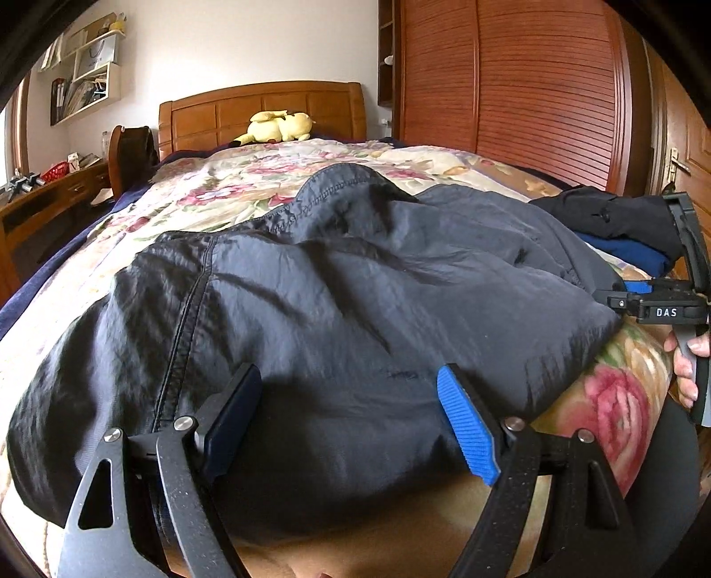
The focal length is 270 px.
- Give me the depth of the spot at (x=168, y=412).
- 9.5 cm
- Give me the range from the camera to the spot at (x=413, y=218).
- 24.3 cm
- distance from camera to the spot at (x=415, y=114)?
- 131.7 cm
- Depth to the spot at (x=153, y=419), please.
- 9.1 cm
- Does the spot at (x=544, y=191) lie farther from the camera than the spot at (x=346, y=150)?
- No
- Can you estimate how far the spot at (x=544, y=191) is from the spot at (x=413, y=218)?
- 64.3 cm
